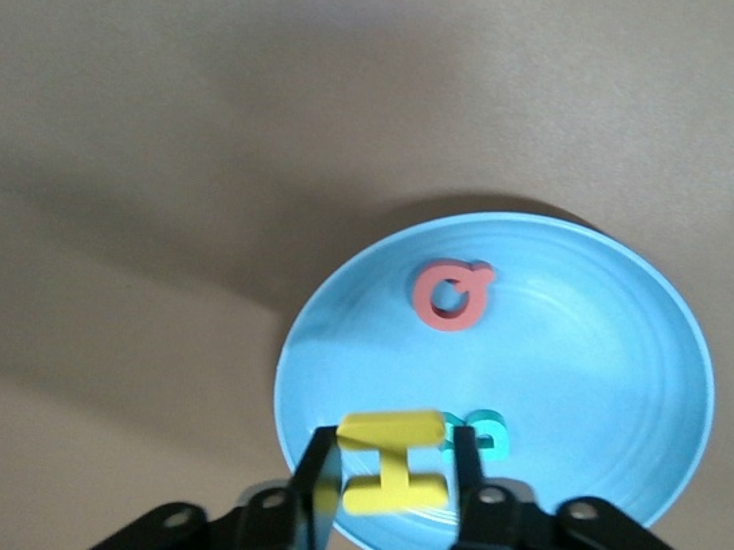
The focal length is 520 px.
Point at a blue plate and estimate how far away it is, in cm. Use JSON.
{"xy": [585, 348], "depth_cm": 24.4}
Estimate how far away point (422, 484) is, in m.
0.150
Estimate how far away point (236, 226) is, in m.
0.233
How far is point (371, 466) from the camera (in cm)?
17.2
